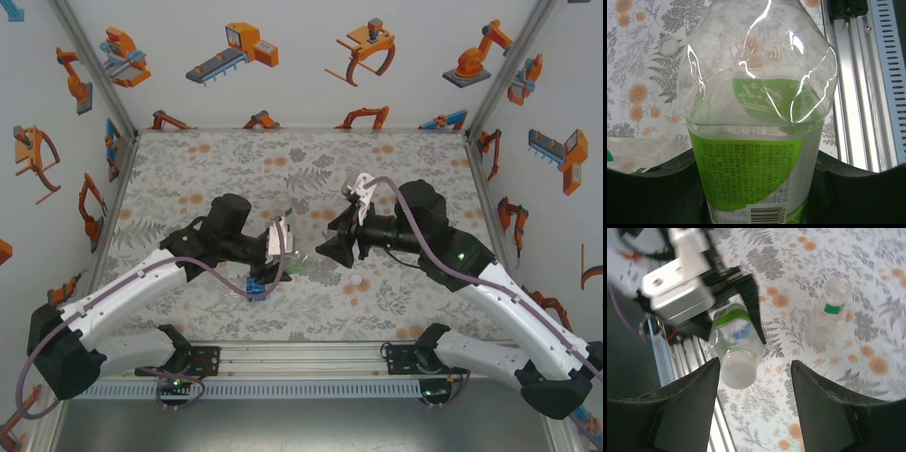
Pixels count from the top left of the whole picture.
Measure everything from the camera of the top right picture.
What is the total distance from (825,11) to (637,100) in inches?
16.21

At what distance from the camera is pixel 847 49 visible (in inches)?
13.40

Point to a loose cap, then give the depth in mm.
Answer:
(668, 44), 376 mm

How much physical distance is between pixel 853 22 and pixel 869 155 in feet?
0.817

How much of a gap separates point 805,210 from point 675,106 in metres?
0.319

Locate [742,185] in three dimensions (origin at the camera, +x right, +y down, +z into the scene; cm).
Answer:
(-0.5, 2.8, 6.9)

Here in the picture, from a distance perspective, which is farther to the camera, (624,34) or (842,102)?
(624,34)

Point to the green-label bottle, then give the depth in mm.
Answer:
[756,140], 60 mm

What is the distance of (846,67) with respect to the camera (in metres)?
0.334

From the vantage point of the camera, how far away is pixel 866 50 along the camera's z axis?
1.104 feet

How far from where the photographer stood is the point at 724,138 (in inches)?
2.39

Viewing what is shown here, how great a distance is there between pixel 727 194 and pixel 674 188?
0.020m

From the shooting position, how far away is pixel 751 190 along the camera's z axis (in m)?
0.070

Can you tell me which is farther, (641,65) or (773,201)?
(641,65)

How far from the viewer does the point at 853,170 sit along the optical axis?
73 millimetres

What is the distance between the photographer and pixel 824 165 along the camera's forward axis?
79 mm

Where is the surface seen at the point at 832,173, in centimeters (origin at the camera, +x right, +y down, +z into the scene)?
(2.8, 2.2, 6.6)

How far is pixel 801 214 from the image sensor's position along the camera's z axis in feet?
0.277

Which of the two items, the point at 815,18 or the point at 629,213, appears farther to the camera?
the point at 815,18
